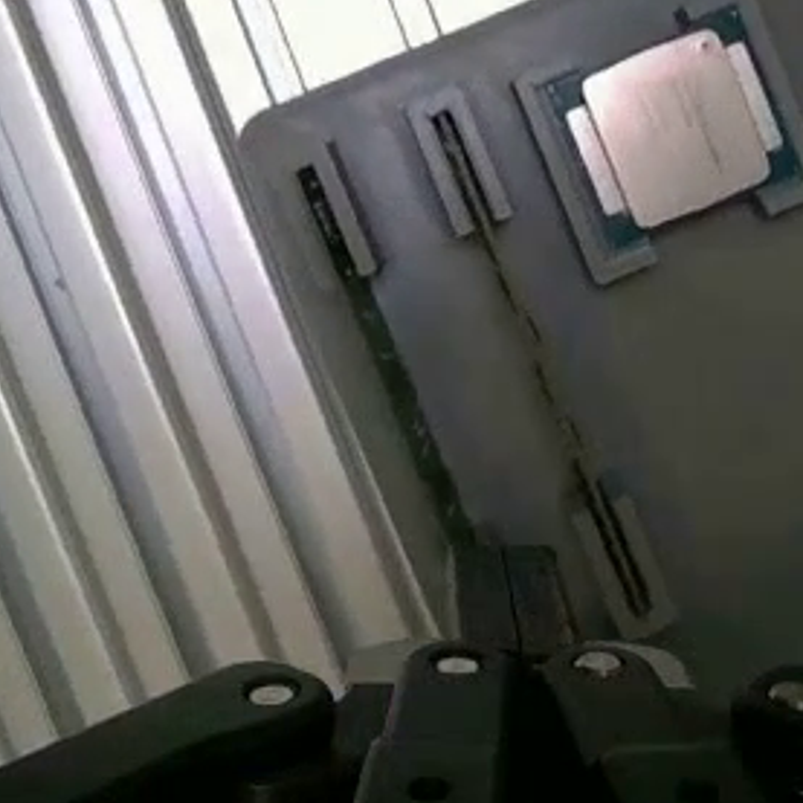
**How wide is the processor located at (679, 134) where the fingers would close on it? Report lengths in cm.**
4.5 centimeters

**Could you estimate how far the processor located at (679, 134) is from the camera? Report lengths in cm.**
28.8 centimeters.

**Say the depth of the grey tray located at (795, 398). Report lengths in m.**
I'd say 0.304 meters.

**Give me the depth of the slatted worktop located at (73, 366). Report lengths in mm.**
Looks like 316 millimeters.

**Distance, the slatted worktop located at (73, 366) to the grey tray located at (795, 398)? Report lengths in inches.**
Best guess: 7.7 inches.

